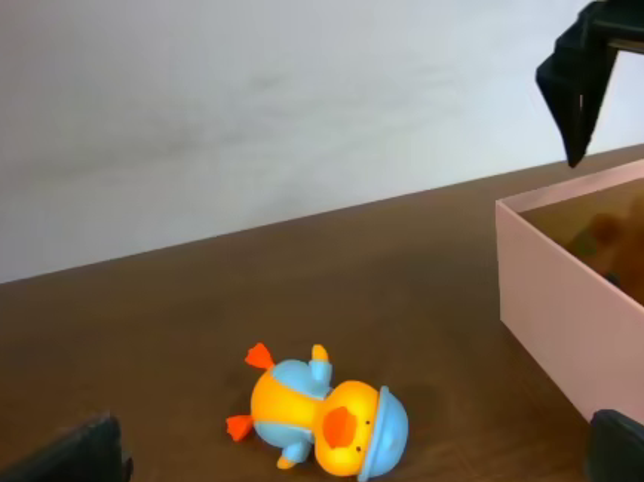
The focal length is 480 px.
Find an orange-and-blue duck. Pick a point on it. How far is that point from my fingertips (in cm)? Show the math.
Where the fingertips would meet: pixel (356, 438), depth ≈ 9.5 cm
Orange-and-blue duck: pixel (347, 421), depth ≈ 26.9 cm
Ahead = object depth - fingertip depth = 26.9 - 9.5 = 17.4 cm
Right of the fingertips ≈ -0.7 cm
Down from the fingertips ≈ 5.2 cm
Distance = sqrt(ahead^2 + right^2 + down^2) = sqrt(17.4^2 + (-0.7)^2 + 5.2^2) = 18.2 cm
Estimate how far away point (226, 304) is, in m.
0.476
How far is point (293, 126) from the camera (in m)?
0.572
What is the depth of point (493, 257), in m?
0.456
